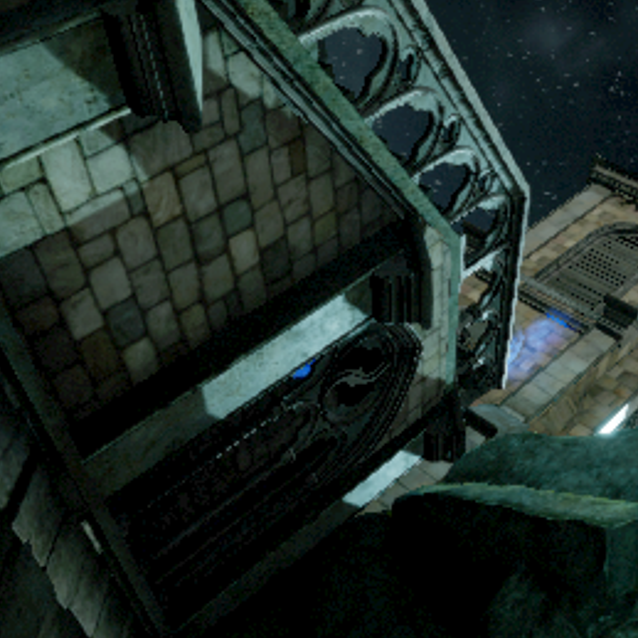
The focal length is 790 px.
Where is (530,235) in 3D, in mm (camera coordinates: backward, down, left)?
(-22306, -2127, -5867)

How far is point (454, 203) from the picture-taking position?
9679 mm

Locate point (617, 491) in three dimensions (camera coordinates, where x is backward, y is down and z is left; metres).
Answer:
(-7.50, 1.71, -2.98)

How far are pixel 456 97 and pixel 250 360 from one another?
11.5 feet

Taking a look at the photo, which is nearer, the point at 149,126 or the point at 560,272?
the point at 149,126

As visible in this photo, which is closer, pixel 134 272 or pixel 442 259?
pixel 134 272

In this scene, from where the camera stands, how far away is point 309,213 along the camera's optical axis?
26.8 feet

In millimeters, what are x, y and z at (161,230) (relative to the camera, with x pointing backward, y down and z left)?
(-7033, -663, 1287)

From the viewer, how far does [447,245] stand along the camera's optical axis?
9.71m

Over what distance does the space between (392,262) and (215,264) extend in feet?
6.53

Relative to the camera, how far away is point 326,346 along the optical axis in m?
8.54

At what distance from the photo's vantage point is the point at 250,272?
7.93 m

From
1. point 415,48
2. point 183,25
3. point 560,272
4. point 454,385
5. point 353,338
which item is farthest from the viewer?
point 560,272

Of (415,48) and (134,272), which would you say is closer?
(134,272)

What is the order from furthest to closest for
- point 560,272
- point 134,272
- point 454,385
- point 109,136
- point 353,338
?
point 560,272, point 454,385, point 353,338, point 134,272, point 109,136

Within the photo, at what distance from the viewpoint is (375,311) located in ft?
28.8

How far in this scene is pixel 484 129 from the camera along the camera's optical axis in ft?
30.3

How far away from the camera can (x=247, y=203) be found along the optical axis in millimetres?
7560

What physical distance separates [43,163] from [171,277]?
1.54 m

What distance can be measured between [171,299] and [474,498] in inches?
142

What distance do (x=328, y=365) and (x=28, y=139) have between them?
471 centimetres

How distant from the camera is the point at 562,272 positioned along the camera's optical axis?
21.1 meters

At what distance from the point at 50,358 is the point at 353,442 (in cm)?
485
